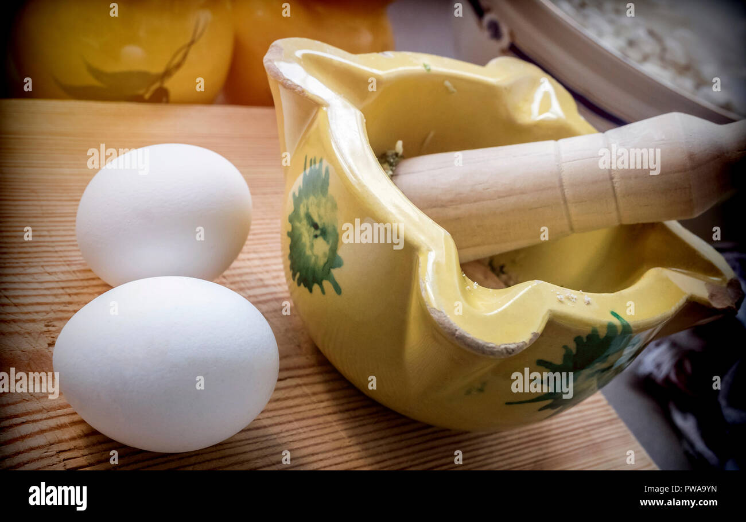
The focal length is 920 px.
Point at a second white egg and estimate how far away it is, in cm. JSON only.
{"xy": [163, 215], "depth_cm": 26.0}
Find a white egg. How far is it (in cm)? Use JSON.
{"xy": [167, 364], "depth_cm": 22.6}
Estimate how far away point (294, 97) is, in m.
0.269
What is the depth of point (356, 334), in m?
0.256
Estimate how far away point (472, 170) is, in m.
0.288
